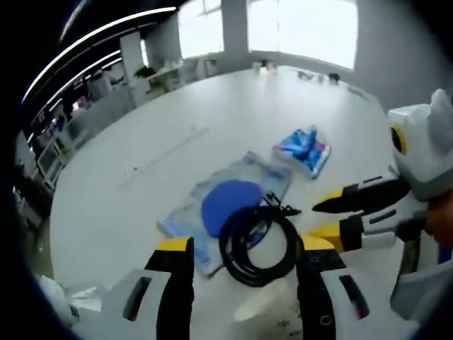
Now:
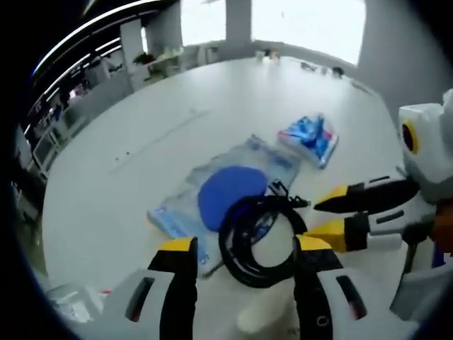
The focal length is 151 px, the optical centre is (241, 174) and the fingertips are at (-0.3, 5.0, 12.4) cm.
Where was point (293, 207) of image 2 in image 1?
[285, 215]
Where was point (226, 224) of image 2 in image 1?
[225, 232]
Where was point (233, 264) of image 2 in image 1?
[232, 266]
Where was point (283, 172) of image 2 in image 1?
[276, 184]
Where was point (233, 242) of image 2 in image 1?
[232, 247]
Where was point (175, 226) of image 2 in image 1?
[181, 233]
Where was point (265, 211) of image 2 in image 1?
[260, 220]
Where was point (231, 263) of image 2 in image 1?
[231, 265]
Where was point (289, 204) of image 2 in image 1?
[281, 213]
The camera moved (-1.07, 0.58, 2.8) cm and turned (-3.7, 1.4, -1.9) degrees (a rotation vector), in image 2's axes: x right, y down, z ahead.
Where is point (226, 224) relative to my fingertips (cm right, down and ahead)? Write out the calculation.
In image 1: (225, 232)
Lens distortion: small
Without the rotation = (225, 232) rotated by (3.7, -1.4, 1.9) degrees = (220, 221)
Shift in x = 220 − 226 = -6 px, too small to triangulate
Depth ≈ 16.4 cm
Right of the camera ≈ -1.7 cm
Down from the camera ≈ 5.7 cm
Offset = (right, down, depth) − fingertips = (-1.7, 5.7, 16.4) − (-0.3, 5.0, 12.4) = (-1.4, 0.7, 4.0) cm
Is that point where the fingertips would close? no
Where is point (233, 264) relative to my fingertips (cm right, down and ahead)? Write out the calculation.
In image 1: (232, 266)
Lens distortion: too large to triangulate
Depth ≈ 14.3 cm
Right of the camera ≈ -0.9 cm
Down from the camera ≈ 9.8 cm
Offset = (right, down, depth) − fingertips = (-0.9, 9.8, 14.3) − (-0.3, 5.0, 12.4) = (-0.6, 4.8, 1.9) cm
Is that point where the fingertips would close? no
